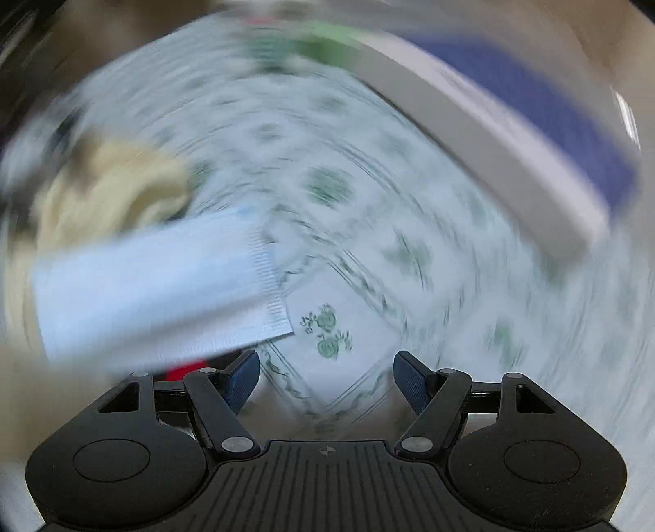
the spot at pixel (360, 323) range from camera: 195 mm
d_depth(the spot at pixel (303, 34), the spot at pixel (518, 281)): 101 mm
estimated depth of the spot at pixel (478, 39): 305 mm
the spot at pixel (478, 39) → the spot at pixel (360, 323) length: 452 mm
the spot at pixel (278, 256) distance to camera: 216 mm
